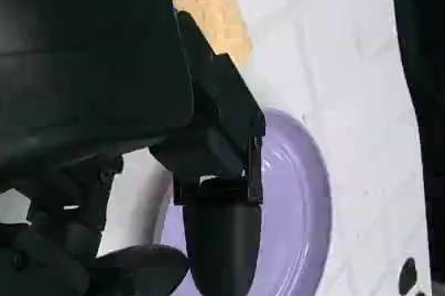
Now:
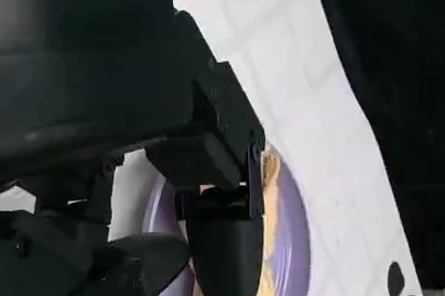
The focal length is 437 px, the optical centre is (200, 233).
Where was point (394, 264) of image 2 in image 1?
[410, 260]
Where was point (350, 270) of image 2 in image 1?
[365, 263]
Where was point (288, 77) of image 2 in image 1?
[338, 54]
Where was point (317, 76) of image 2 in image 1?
[370, 55]
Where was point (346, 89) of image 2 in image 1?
[397, 71]
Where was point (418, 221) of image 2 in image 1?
[441, 214]
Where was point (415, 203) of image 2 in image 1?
[443, 194]
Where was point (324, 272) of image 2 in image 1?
[338, 264]
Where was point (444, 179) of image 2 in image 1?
out of view
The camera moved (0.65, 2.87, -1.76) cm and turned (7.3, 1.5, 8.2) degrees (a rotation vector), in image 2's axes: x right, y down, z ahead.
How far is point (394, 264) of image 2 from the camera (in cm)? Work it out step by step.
Same point in image 1: (410, 260)
Lens distortion: small
With the camera's turn undone = (410, 260) rotated by (-7.3, -1.5, -8.2) degrees = (404, 286)
Parallax in y = 286 − 264 = 22 px
Pixels from centre = 286 − 233 = 53 px
Depth = (focal length × move down − pixels from centre × move ahead) ÷ parallax = (437 × 2.87 − 53 × (-1.76)) ÷ 22 = (1254.19 − (-93.28)) ÷ 22 = 1347.47 ÷ 22 = 61.2 cm
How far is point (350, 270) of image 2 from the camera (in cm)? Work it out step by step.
Same point in image 1: (365, 263)
Lens distortion: small
With the camera's turn undone = (365, 263) rotated by (-7.3, -1.5, -8.2) degrees = (361, 296)
Parallax in y = 296 − 270 = 26 px
Pixels from centre = 296 − 233 = 63 px
Depth = (focal length × move down − pixels from centre × move ahead) ÷ parallax = (437 × 2.87 − 63 × (-1.76)) ÷ 26 = (1254.19 − (-110.88)) ÷ 26 = 1365.07 ÷ 26 = 52.5 cm
